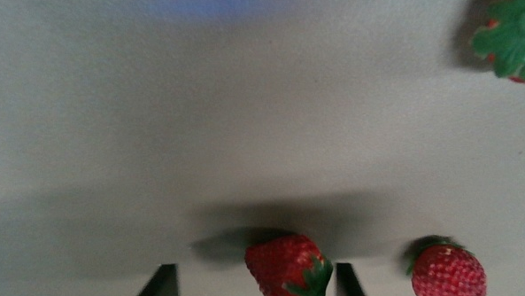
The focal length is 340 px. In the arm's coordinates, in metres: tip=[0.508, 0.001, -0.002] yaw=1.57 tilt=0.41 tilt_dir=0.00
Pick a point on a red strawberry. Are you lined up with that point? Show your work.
Red strawberry: at (291, 273)
Spot straight below the gripper: (257, 265)
Error right in the picture ~ 0.016 m
Error up in the picture ~ 0.020 m (measured in the arm's xy plane; from this camera angle, the point appears below the landing spot)
Picture right, in the arm's axes = (cos(yaw), sin(yaw)) = (cos(1.57), sin(1.57)) = (0.001, 1.000)
Picture up, in the arm's axes = (-sin(yaw), cos(yaw)) = (-1.000, 0.001)
Move = error right * picture right + error up * picture up = 0.016 * (0.001, 1.000) + 0.020 * (-1.000, 0.001) = (-0.020, 0.016) m
Target = tip + move = (0.508, 0.001) + (-0.020, 0.016) = (0.488, 0.017) m
Distance to move = sqrt((-0.020)**2 + 0.016**2) = 0.026 m
Lined up (within 0.02 m)? 0.026 >= 0.02, so no
